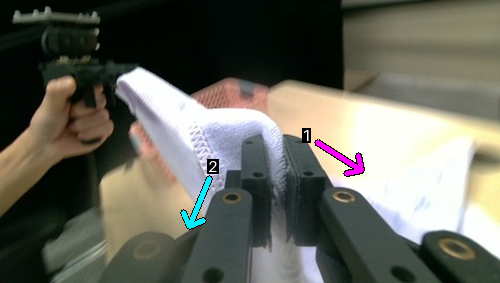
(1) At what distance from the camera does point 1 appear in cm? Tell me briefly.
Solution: Roughly 41.7 cm.
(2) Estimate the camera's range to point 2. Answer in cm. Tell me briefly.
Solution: Looks like 41.6 cm.
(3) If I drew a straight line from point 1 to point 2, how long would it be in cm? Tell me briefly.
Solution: About 29.5 cm.
